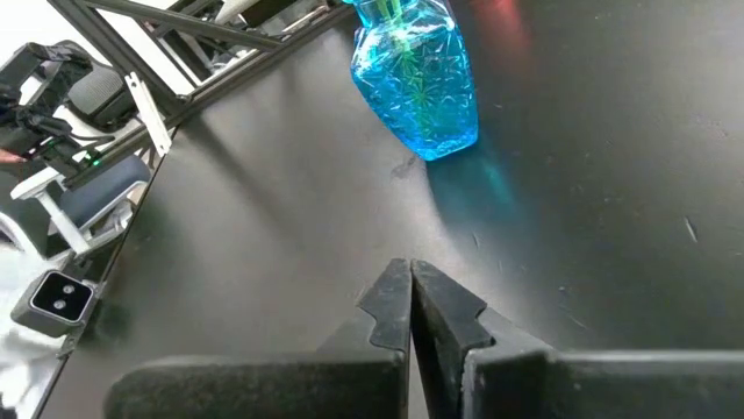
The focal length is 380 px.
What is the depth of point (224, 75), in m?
0.697
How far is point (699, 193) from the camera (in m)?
0.178
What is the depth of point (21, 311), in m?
0.342
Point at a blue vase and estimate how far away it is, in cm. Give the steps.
Location: (412, 76)
Endpoints: (356, 83), (470, 71)
Size in the image = √((470 − 356)² + (83 − 71)²) = 115 px
Actual size ≈ 6.8 cm
Distance from the camera = focal length × actual size / size in the image = 380 × 6.8 / 115 = 22.5 cm
